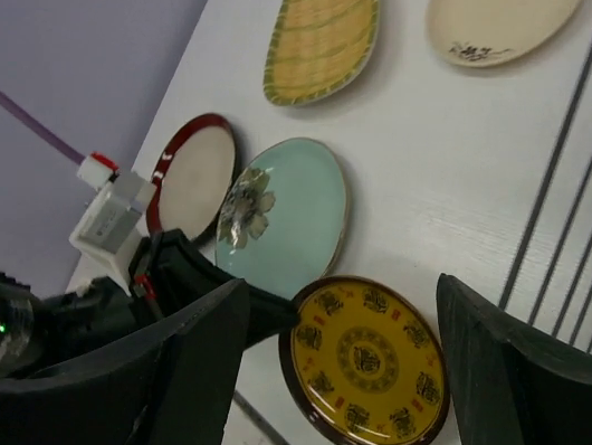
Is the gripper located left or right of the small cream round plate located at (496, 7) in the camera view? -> Left.
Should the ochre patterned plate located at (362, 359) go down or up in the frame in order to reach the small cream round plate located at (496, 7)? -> Up.
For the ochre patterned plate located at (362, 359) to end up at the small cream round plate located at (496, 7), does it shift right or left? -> Right.
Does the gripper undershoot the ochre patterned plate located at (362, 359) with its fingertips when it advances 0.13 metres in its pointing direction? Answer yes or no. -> No.
